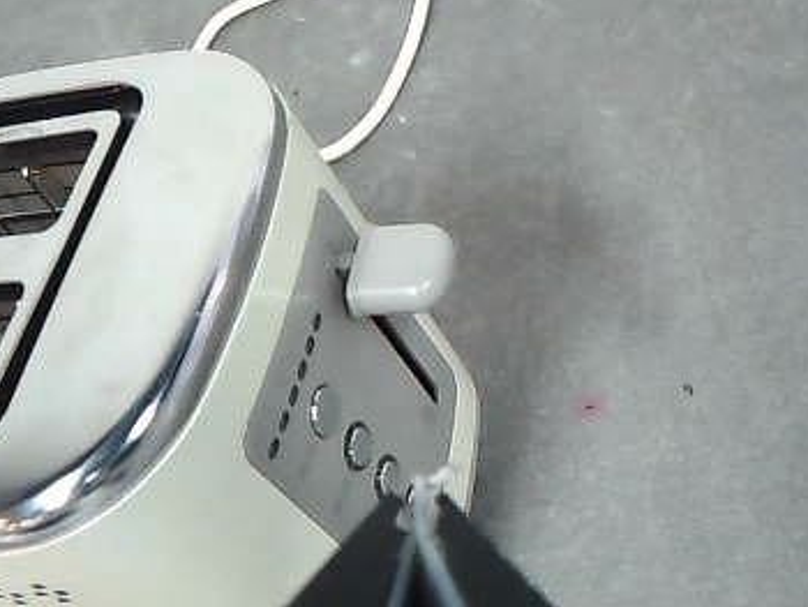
**How far off are the gripper fingertips from the button at (x=356, y=441), in m?**
Approximately 0.163 metres

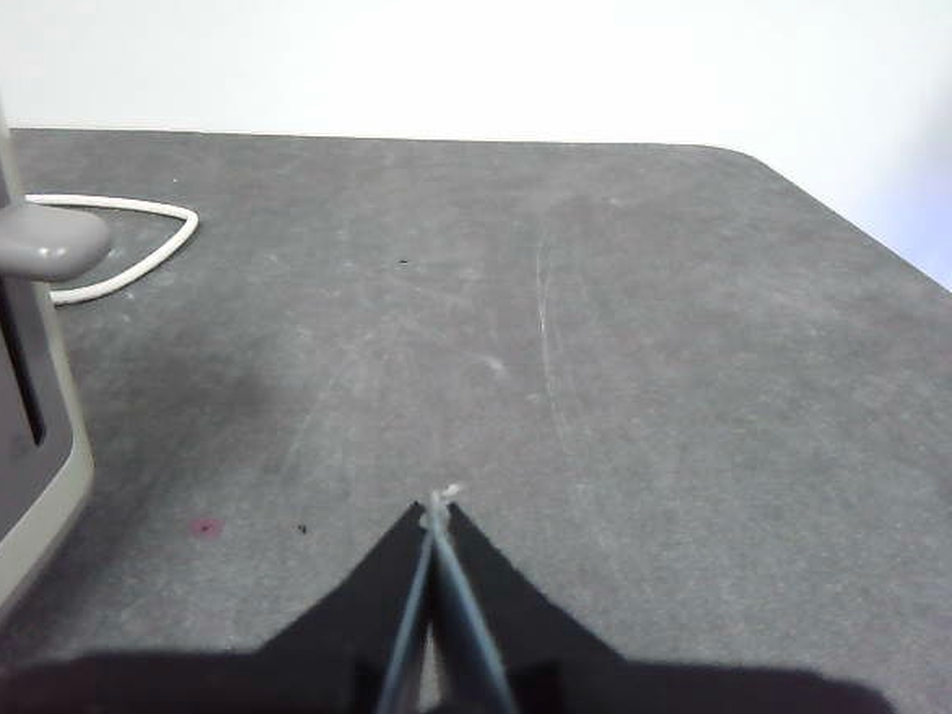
**How far off are the gripper fingertips from the lever, in m?**
Approximately 0.131 metres

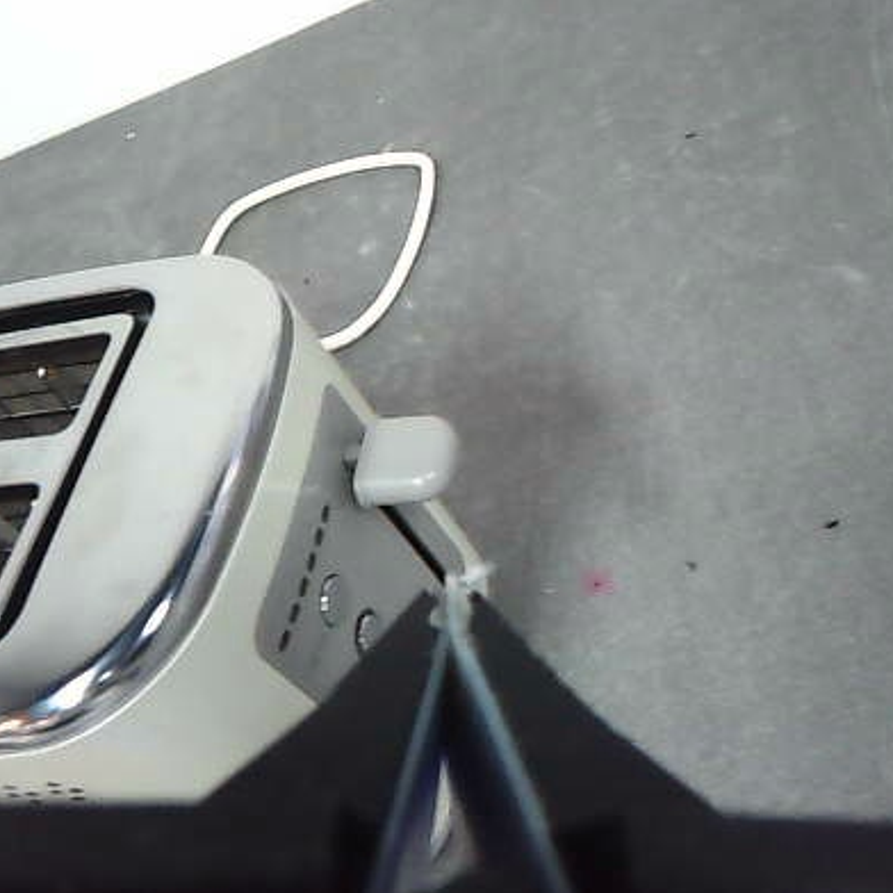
**How far off are the gripper fingertips from the toaster, in m?**
Approximately 0.157 metres

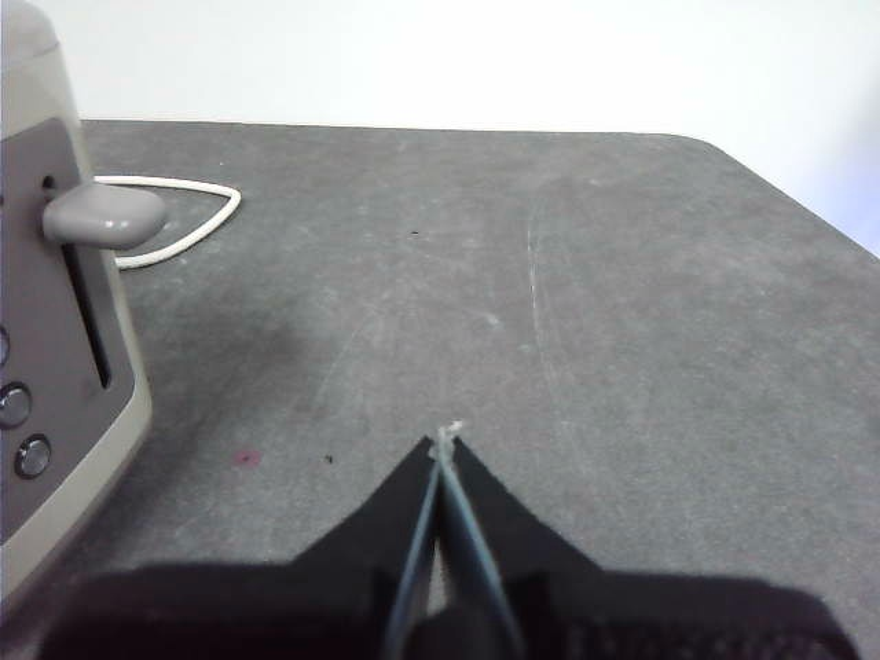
**How far off are the gripper fingertips from the lever, in m?**
Approximately 0.131 metres

